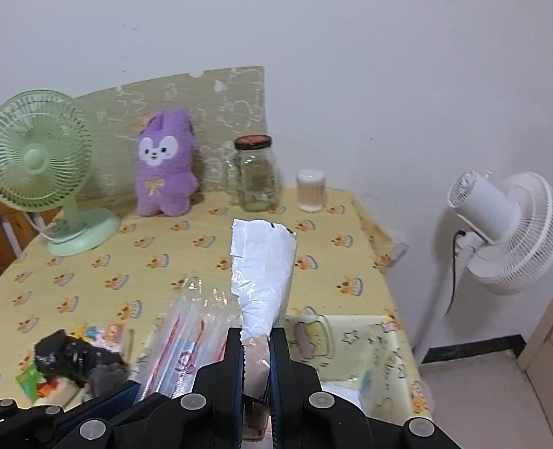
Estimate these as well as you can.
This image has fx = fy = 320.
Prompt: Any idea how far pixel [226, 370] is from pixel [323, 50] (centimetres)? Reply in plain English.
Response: Roughly 65.6 cm in a straight line.

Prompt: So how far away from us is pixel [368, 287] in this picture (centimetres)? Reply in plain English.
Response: 42.2 cm.

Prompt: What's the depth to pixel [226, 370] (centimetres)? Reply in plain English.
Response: Estimated at 8.8 cm.

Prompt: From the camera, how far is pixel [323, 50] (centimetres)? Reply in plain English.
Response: I'd estimate 59.3 cm.

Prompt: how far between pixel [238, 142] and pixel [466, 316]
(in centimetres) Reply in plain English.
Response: The distance is about 95.0 cm.

